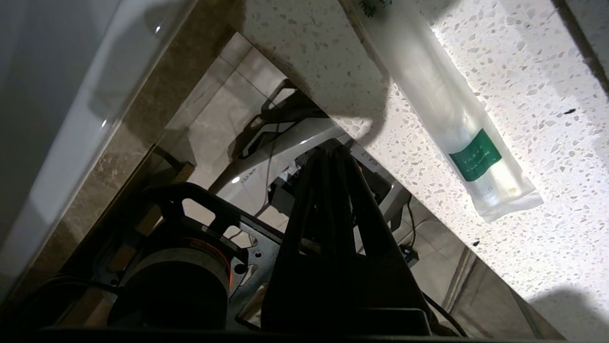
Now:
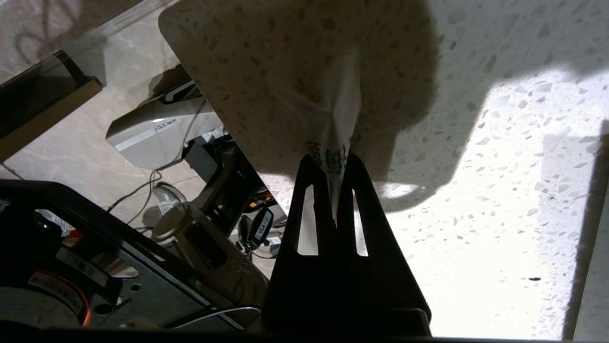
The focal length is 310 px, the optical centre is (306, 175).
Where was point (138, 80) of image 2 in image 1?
[218, 151]
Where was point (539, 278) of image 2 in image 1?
[579, 110]
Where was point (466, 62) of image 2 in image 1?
out of view
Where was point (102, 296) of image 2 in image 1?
[237, 257]
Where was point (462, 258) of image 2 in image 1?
[496, 116]
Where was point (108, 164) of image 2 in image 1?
hidden
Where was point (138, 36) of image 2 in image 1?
[210, 117]
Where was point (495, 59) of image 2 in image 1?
out of view
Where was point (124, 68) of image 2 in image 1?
[206, 146]
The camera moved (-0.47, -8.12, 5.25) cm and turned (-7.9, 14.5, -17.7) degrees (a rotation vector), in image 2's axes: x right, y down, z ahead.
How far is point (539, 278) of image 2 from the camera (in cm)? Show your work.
In image 1: (579, 110)
Lens distortion: small
Corrected for the turn = (579, 110) rotated by (7.9, -14.5, 17.7) degrees = (479, 143)
Disparity in y = 143 − 278 = -135 px
Pixels from centre = 143 − 175 = -32 px
Depth = (focal length × move down − pixels from centre × move ahead) ÷ disparity = (310 × (-8.12) − (-32) × 5.25) ÷ (-135) = (-2517.2 − (-168)) ÷ (-135) = -2349.2 ÷ (-135) = 17.4 cm
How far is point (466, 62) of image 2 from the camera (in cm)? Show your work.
In image 1: out of view, so can't triangulate
Depth ≈ 10.5 cm
